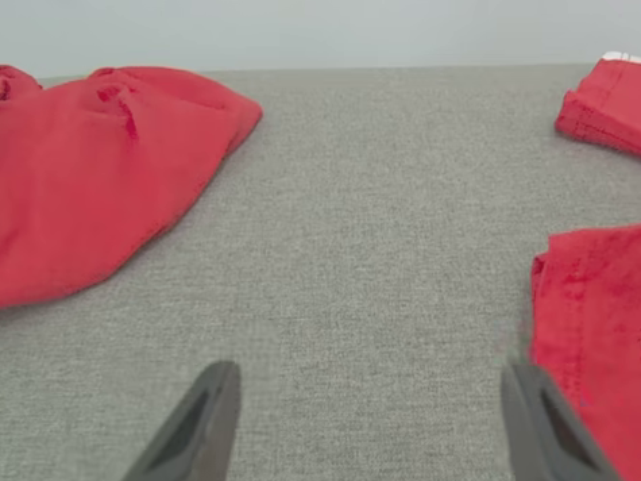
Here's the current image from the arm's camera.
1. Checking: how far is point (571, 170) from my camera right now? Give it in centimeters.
30.3 centimeters
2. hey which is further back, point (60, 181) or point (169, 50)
Point (169, 50)
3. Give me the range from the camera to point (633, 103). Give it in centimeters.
34.2 centimeters
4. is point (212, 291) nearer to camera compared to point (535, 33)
Yes
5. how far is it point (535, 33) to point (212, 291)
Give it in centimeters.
43.9 centimeters
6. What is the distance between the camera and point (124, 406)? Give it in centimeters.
21.9 centimeters
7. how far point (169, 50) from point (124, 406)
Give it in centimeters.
44.4 centimeters
